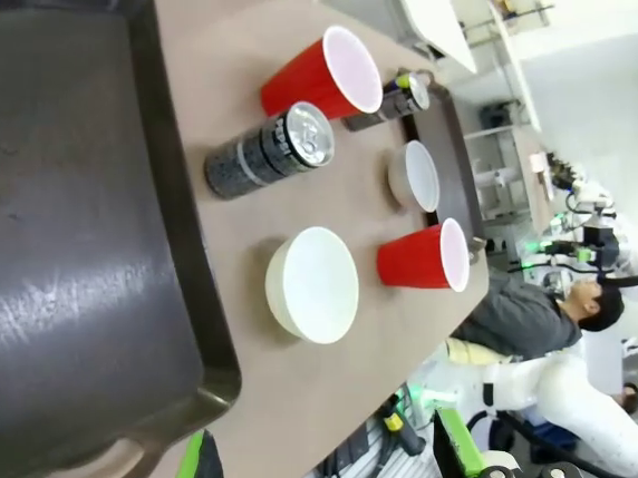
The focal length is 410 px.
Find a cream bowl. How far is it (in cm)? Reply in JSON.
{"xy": [312, 284], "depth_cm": 37.8}
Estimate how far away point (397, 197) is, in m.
0.60
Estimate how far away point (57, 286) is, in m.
0.24
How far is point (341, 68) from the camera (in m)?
0.35
